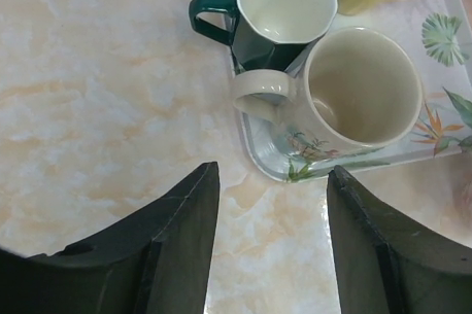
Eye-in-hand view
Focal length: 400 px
Sorting the dark green mug at (281, 7) and the beige mug at (352, 98) by pixel row counted from the top, largest first, which ends up first in the list: the beige mug at (352, 98) or the dark green mug at (281, 7)?
A: the beige mug
B: the dark green mug
-> A
Does the left side of the frame lie nearer to the beige mug at (352, 98) than the right side does?
A: no
B: yes
-> A
Trimming the image from the bottom edge upward, which of the dark green mug at (281, 7) or the beige mug at (352, 98) stays visible longer?
A: the beige mug
B: the dark green mug
-> B
If a card slides sideways across the lens and the beige mug at (352, 98) is still visible after the dark green mug at (281, 7) is hidden, which side did the card come from, left or right?
A: left
B: right
-> A
